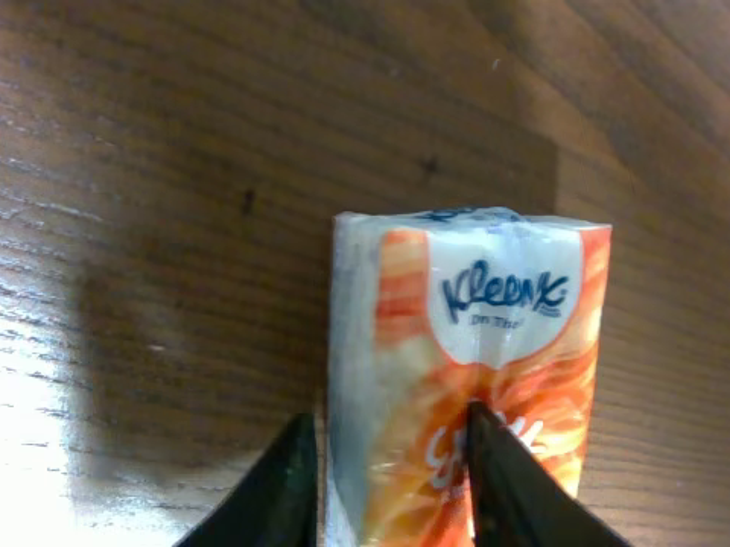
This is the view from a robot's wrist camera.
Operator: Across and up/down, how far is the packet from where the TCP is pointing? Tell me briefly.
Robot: About 0.01 meters right and 0.03 meters up.
